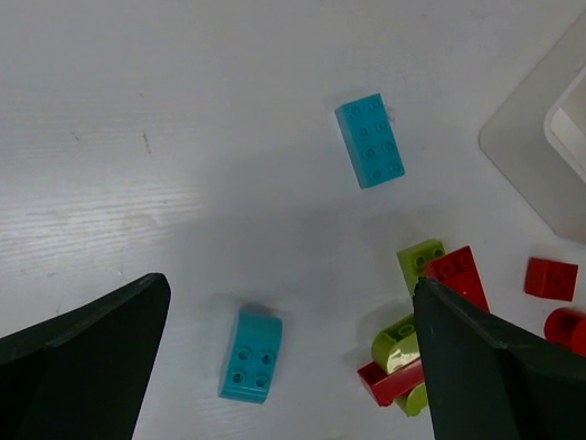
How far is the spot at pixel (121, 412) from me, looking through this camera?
11.2 centimeters
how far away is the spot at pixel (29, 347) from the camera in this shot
8.4 centimeters
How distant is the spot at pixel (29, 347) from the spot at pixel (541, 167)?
31.7 centimeters
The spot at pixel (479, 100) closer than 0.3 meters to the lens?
No
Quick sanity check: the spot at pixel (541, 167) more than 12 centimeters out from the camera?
Yes
